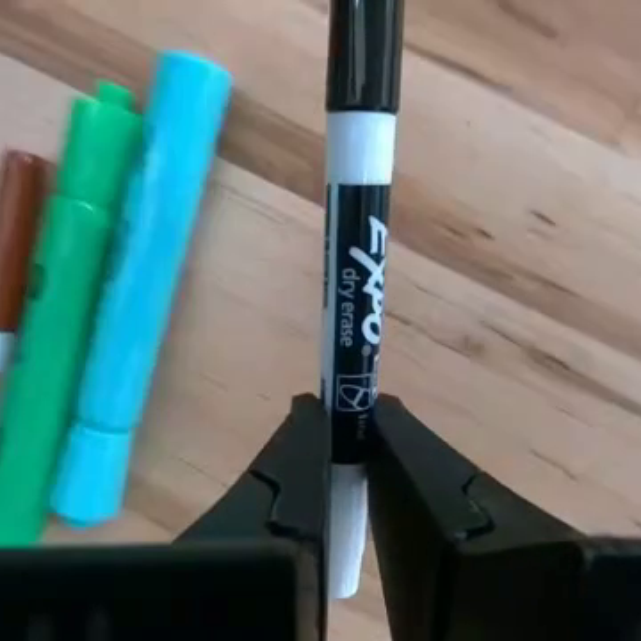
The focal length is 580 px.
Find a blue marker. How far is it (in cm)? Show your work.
Position in the image: (191, 81)
Opposite edges: (81, 525), (199, 59)
Size in the image = sqrt((199 - 81)**2 + (525 - 59)**2) = 481 px
Actual size ~ 11.8 cm
Depth = focal length * actual size / size in the image = 580 * 11.8 / 481 = 14.2 cm
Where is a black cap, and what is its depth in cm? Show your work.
Position in the image: (374, 36)
Opposite edges: (329, 55), (400, 57)
Size in the image = sqrt((400 - 329)**2 + (57 - 55)**2) = 71 px
Actual size ~ 1.1 cm
Depth = focal length * actual size / size in the image = 580 * 1.1 / 71 = 9.0 cm
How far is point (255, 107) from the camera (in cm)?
14.9
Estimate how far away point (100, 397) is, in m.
0.143
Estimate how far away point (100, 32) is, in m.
0.149
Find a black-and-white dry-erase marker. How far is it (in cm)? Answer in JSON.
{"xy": [365, 175], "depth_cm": 8.8}
